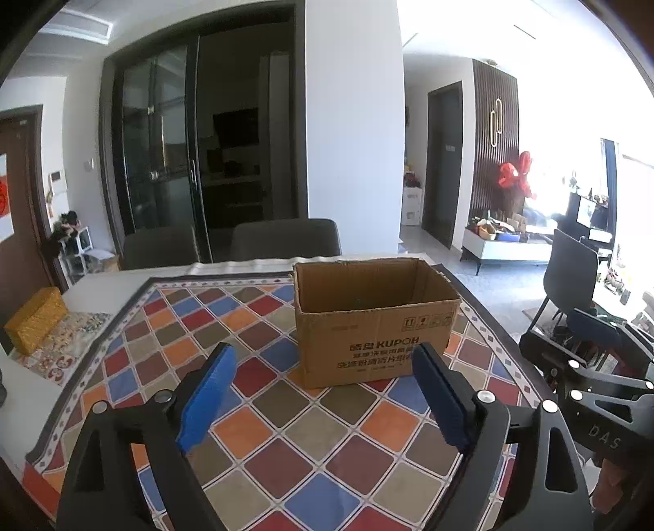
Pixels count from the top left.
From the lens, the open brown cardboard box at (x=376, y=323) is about 0.31 m away.
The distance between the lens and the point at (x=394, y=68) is 1.08 m.
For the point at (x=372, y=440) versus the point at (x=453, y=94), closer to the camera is the point at (x=372, y=440).
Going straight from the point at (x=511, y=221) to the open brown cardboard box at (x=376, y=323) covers 2.72 m.
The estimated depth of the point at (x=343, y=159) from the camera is 1.35 m.
